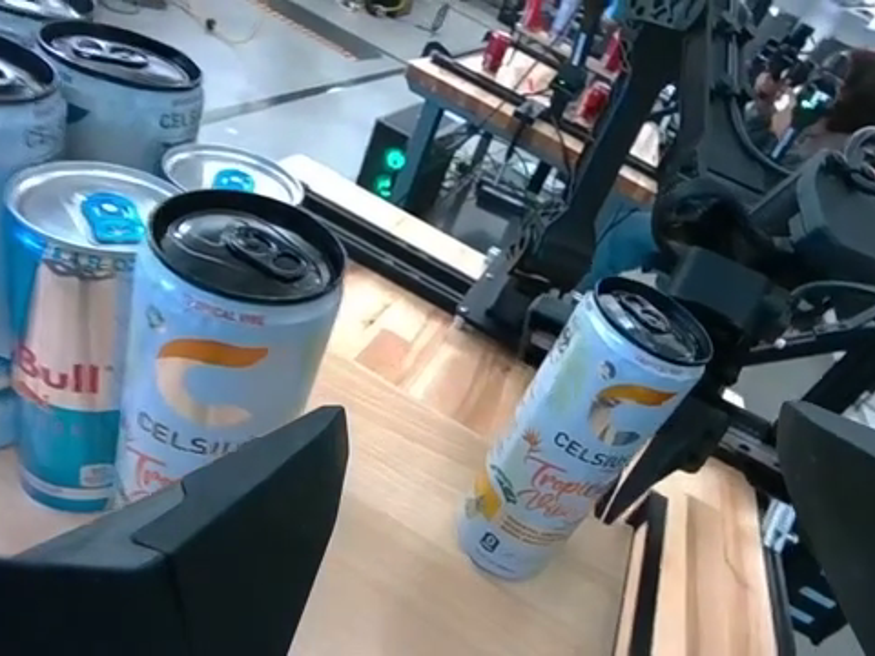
Question: A stop to keep the blue-print can near (82, 203) from being dragged toward the gripper should go on which side of the blue-print can near (82, 203), left or right, in the camera's view?
Answer: right

Question: Which direction, left or right in the image, do you nudge the slim aluminium can near (199, 164) to move it farther from the labelled can near (620, 370)?
Answer: left

Question: Which has less clearance from the photo's bottom edge, the labelled can near (620, 370) or the blue-print can near (82, 203)?
Answer: the labelled can

Question: If the labelled can near (620, 370) were pushed to the left in the image, would it end up nearer the photo's centre?
Answer: yes

Question: Counting pixel columns from the left edge, does the slim aluminium can near (199, 164) come before the middle column?
Answer: yes

